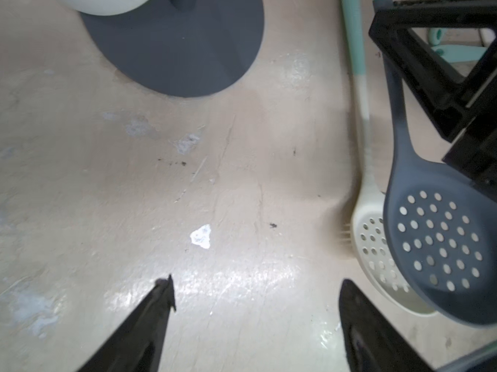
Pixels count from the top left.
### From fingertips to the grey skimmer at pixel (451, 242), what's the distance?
6 inches

